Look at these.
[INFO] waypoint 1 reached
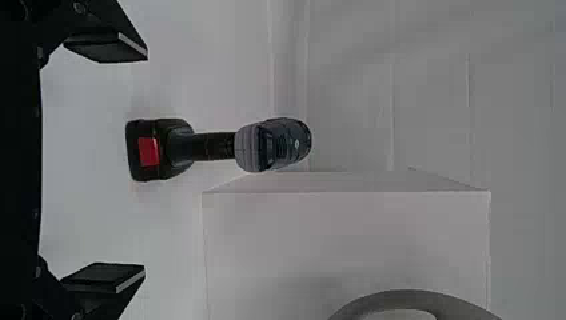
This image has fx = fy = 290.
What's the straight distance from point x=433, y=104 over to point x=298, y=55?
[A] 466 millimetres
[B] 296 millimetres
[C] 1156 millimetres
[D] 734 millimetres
[A]
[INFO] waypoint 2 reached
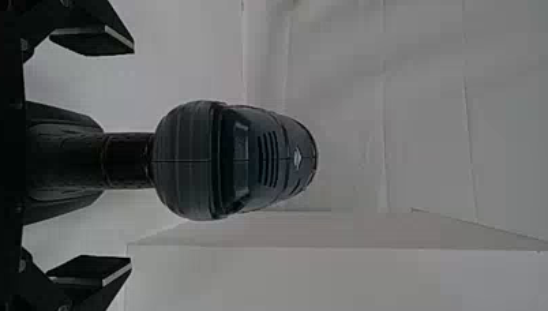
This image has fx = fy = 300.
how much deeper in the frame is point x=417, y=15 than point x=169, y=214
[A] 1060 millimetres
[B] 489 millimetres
[B]
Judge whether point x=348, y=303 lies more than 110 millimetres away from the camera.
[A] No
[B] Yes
[B]
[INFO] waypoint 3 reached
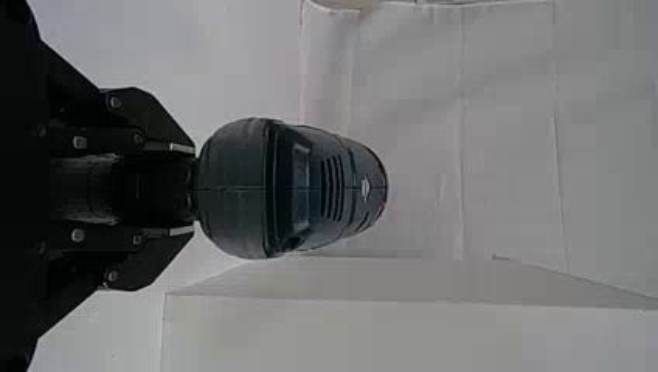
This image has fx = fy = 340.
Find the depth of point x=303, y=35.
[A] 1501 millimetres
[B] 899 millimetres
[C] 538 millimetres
[B]
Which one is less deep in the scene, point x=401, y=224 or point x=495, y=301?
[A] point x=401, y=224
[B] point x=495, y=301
[B]
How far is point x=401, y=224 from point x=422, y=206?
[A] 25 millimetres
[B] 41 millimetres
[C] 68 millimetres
[C]
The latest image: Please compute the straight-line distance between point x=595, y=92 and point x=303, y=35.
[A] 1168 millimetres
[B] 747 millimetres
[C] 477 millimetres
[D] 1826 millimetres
[B]
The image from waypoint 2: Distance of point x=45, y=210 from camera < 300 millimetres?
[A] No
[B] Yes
[B]
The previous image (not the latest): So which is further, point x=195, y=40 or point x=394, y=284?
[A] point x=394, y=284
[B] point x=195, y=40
[B]
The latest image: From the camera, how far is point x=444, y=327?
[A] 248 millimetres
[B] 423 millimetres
[A]
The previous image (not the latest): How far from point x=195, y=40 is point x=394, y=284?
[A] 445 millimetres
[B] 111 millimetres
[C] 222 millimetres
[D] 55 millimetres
[A]
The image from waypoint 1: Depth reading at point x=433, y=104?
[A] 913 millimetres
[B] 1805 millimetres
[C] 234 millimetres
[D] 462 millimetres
[A]
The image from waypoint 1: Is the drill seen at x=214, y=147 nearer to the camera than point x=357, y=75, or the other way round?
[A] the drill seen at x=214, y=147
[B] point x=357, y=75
[A]
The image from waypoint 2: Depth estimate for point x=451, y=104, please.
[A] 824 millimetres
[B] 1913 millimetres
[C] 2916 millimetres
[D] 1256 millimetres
[A]
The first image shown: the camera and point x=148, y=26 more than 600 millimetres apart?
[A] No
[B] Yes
[A]
